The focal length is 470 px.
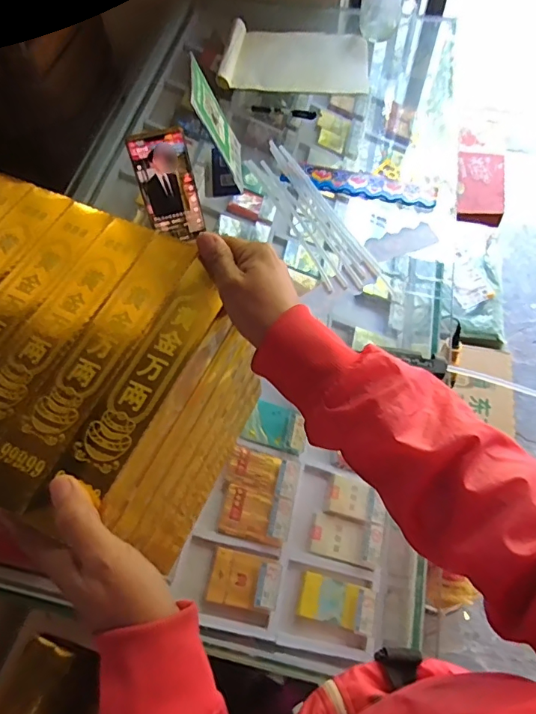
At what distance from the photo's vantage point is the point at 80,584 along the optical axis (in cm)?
26.8

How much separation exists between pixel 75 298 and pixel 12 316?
47 mm

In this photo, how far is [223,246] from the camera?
1.215 ft

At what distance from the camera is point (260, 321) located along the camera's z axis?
334mm

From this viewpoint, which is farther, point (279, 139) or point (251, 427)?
point (279, 139)

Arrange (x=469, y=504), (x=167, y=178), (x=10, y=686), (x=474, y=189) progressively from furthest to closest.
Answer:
(x=474, y=189) → (x=10, y=686) → (x=167, y=178) → (x=469, y=504)

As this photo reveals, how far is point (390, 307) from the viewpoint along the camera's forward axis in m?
0.856

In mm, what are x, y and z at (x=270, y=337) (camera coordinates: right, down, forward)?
(2, -13, 330)

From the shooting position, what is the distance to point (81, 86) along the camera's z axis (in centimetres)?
109.1

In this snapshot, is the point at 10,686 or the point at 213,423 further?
the point at 10,686

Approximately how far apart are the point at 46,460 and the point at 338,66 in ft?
2.876

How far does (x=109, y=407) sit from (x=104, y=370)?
29 mm

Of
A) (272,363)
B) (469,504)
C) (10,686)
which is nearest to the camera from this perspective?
(469,504)

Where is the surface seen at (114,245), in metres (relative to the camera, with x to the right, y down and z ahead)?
(-0.125, -0.091, 0.386)

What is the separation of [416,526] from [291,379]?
0.128 metres

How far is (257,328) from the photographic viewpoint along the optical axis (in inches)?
13.27

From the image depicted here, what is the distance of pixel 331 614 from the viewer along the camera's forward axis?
0.640m

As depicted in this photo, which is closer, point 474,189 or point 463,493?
point 463,493

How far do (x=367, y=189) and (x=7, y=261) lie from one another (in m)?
0.532

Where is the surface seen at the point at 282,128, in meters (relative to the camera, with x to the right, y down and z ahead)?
(0.029, -0.456, 0.941)

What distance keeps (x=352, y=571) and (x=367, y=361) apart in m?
0.471

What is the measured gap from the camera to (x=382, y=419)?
0.297 meters

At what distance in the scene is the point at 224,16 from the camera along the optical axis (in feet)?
3.302
